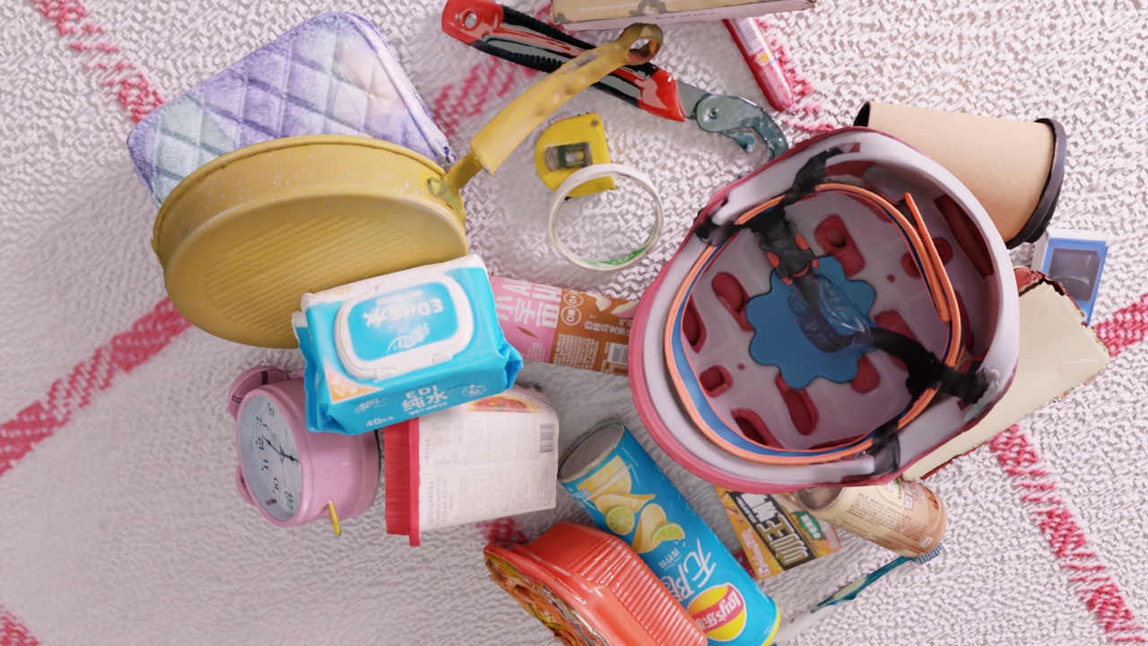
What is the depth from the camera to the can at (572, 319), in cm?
61.7
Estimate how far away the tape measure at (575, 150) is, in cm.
60.0
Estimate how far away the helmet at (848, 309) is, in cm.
55.7
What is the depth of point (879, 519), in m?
0.61
